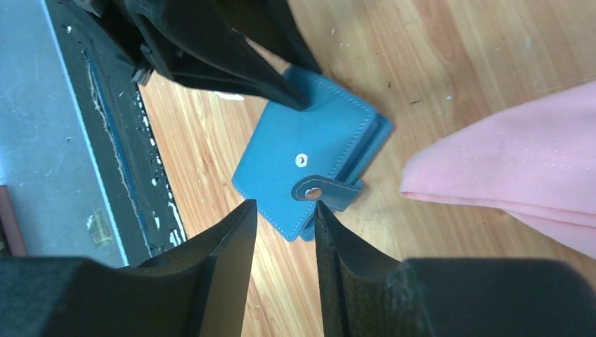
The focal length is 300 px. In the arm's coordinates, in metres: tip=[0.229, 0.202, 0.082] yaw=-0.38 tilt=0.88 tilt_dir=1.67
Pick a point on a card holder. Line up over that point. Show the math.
Card holder: at (313, 147)
Spot straight below the gripper: (300, 199)
Error right in the image ≈ -0.007 m (measured in the arm's xy plane; from this camera angle, the point appears right of the landing spot)
Error up in the image ≈ 0.027 m
Image right, in the arm's axes = (cos(yaw), sin(yaw)) = (cos(-0.38), sin(-0.38)) = (0.929, -0.371)
Image up, in the arm's axes = (-sin(yaw), cos(yaw)) = (0.371, 0.929)
Move = error right × image right + error up × image up = -0.007 × (0.929, -0.371) + 0.027 × (0.371, 0.929) = (0.004, 0.028) m
New position = tip + move = (0.229, 0.202) + (0.004, 0.028) = (0.233, 0.230) m
Distance to move = √(0.004² + 0.028²) = 0.028 m
Lined up to begin with (within 0.02 m)? 0.028 ≥ 0.02, so no
